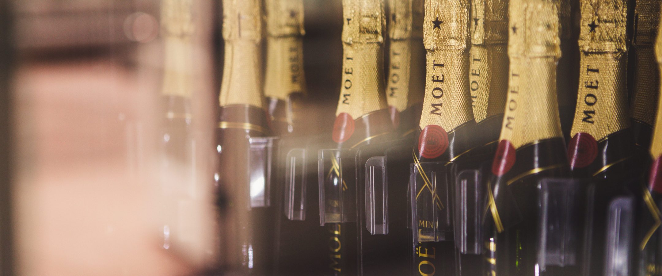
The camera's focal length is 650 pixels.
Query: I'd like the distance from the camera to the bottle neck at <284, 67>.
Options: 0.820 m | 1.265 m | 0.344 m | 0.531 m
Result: 0.531 m
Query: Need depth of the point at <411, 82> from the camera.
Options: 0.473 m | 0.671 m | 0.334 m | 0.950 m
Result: 0.473 m
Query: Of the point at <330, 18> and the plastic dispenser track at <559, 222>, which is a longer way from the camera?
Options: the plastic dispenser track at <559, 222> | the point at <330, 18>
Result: the point at <330, 18>
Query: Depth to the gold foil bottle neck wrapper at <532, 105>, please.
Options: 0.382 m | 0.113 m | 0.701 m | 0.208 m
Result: 0.382 m
